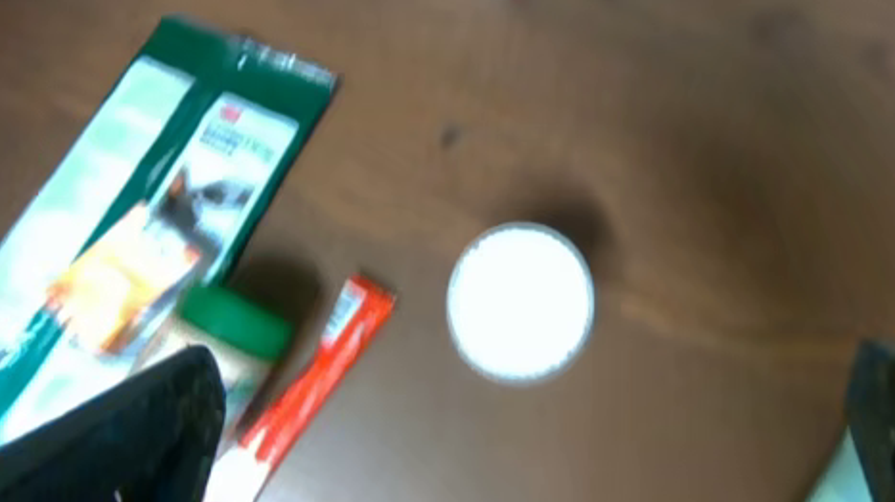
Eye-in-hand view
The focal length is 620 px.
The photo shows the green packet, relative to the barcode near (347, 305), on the left.
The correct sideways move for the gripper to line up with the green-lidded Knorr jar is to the left.
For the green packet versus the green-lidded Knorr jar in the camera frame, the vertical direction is up.
